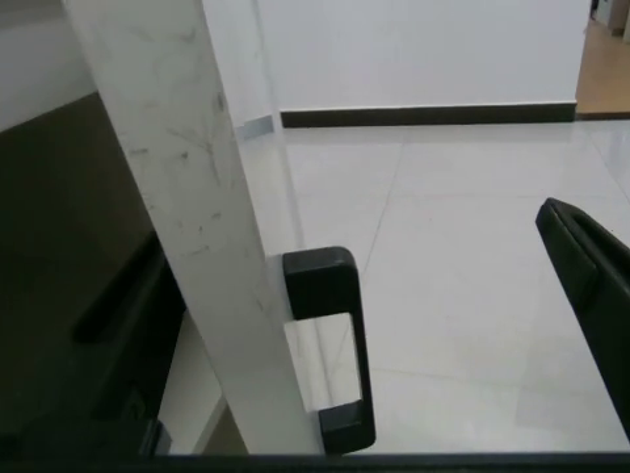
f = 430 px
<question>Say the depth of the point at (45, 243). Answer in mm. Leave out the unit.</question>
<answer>255</answer>
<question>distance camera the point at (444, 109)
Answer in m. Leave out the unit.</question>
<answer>1.579</answer>
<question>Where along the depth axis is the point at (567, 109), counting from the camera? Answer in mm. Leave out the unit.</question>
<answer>1501</answer>
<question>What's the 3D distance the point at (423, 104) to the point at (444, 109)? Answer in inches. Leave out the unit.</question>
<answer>3.2</answer>
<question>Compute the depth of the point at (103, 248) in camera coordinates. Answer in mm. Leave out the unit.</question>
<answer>295</answer>
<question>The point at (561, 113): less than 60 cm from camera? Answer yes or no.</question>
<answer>no</answer>
